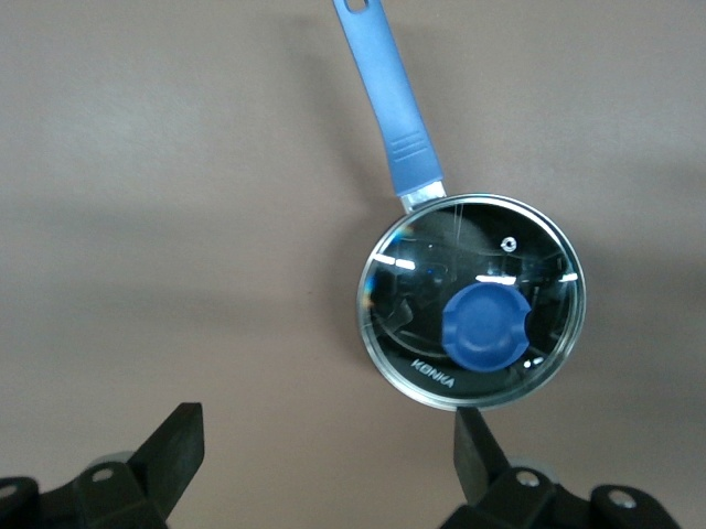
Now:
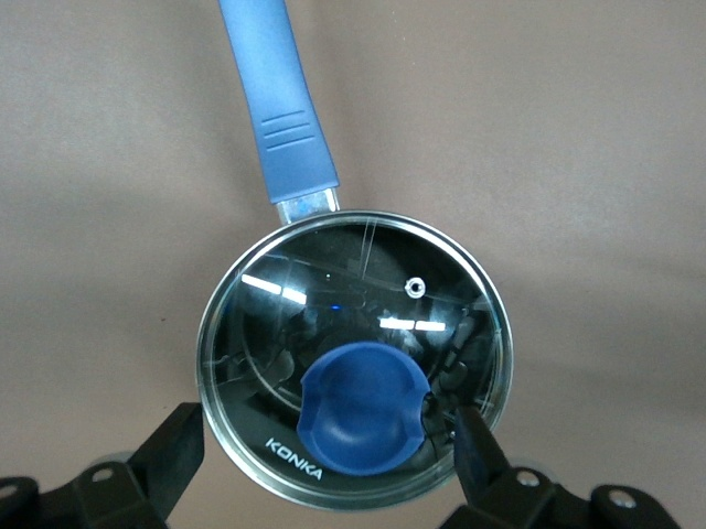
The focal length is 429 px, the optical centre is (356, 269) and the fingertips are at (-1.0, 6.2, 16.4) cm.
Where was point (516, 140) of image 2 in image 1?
[570, 122]
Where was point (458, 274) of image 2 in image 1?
[537, 232]
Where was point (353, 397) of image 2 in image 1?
[477, 320]
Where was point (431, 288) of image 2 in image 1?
[519, 244]
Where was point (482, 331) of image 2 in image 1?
[559, 274]
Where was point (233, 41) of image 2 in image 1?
[369, 91]
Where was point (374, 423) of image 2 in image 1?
[493, 336]
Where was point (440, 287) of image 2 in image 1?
[525, 242]
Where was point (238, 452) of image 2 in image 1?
[391, 374]
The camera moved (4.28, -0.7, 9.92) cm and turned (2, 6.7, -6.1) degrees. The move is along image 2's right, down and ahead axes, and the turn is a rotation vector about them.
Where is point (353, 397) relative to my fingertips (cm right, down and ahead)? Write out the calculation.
In image 1: (477, 320)
Lens distortion: small
Without the rotation = (477, 320) rotated by (-2, -6.7, 6.1) degrees = (418, 344)
Disparity in x = 418 - 353 = 65 px
Pixels from centre = 418 - 356 = 62 px
Depth = (focal length * move right - pixels from centre * move ahead) / disparity = (429 * 4.28 - 62 * 9.92) / 65 = (1836.12 - 615.04) / 65 = 1221.08 / 65 = 18.8 cm
Right of the camera = (x - centre x) * depth / focal length = (353 - 356) * 18.8 / 429 = -0.1 cm
Down from the camera = (y - centre y) * depth / focal length = (397 - 269) * 18.8 / 429 = 5.6 cm
Offset = (right, down, depth) - fingertips = (-0.1, 5.6, 18.8) - (-1.0, 6.2, 16.4) = (0.9, -0.6, 2.4) cm
Is that point where the fingertips would close? no
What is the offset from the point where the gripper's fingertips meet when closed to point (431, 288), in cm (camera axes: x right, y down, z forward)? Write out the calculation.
In image 1: (519, 244)
Lens distortion: small
Without the rotation = (519, 244) rotated by (-2, -6.7, 6.1) degrees = (465, 274)
Disparity in x = 465 - 431 = 34 px
Pixels from centre = 465 - 356 = 109 px
Depth = (focal length * move right - pixels from centre * move ahead) / disparity = (429 * 4.28 - 109 * 9.92) / 34 = (1836.12 - 1081.28) / 34 = 754.84 / 34 = 22.2 cm
Right of the camera = (x - centre x) * depth / focal length = (431 - 356) * 22.2 / 429 = 3.9 cm
Down from the camera = (y - centre y) * depth / focal length = (288 - 269) * 22.2 / 429 = 1.0 cm
Offset = (right, down, depth) - fingertips = (3.9, 1.0, 22.2) - (-1.0, 6.2, 16.4) = (4.9, -5.2, 5.8) cm
Is that point where the fingertips would close? no
